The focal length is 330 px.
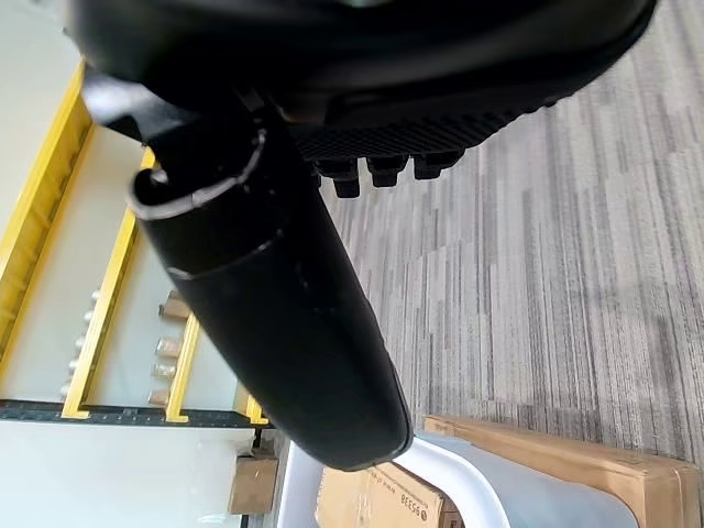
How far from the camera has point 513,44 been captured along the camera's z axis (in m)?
0.043

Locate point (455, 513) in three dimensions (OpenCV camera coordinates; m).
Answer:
(0.101, 0.227, 0.314)

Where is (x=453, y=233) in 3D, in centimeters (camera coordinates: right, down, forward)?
(31.8, -12.4, 100.7)

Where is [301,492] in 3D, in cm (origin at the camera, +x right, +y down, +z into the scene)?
(-7.4, 34.2, 52.0)

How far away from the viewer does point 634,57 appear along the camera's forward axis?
67.6 centimetres

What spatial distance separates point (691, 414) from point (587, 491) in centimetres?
25.8

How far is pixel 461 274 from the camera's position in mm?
942

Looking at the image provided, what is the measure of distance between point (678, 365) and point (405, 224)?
85.3 cm

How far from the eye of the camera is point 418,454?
0.965 feet

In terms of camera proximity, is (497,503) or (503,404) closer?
(497,503)

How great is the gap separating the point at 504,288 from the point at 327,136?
84.6 cm

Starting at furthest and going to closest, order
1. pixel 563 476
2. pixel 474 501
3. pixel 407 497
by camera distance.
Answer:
pixel 563 476 → pixel 407 497 → pixel 474 501

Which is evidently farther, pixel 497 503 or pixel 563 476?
pixel 563 476

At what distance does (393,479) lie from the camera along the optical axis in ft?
1.209

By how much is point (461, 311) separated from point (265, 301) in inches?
36.16

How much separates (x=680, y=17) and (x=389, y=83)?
972 mm

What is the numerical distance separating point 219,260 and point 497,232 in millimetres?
922

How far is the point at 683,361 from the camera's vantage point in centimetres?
50.5

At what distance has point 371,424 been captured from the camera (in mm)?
76

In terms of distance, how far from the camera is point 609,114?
69.6 cm

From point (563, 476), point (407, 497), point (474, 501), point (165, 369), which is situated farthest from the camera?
point (165, 369)

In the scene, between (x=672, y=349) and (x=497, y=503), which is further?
(x=672, y=349)

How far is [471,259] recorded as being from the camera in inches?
36.39
